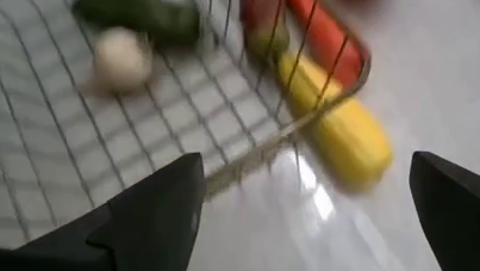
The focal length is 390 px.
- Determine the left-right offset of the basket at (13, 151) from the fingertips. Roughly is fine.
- About 22 cm left, I think.
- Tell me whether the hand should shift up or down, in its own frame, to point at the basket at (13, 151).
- It's down in the gripper's frame.
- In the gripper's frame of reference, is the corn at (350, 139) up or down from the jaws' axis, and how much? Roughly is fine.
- The gripper should go 6 cm down.
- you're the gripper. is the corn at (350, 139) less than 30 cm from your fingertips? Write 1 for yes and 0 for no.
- 1
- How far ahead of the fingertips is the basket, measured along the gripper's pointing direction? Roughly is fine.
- Approx. 18 cm.
